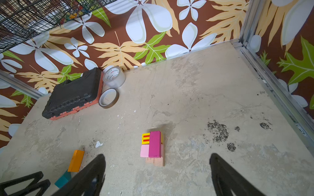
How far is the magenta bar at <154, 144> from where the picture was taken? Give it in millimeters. Looks like 283 millimeters.
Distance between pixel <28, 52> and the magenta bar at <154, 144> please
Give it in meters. My estimate is 0.704 meters.
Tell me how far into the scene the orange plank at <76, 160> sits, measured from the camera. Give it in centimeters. The camera is 35.6 centimeters from the orange plank at <76, 160>.
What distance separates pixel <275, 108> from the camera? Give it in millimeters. Depth: 283 millimeters.
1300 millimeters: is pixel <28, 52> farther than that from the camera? No.
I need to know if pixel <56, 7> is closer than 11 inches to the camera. No.
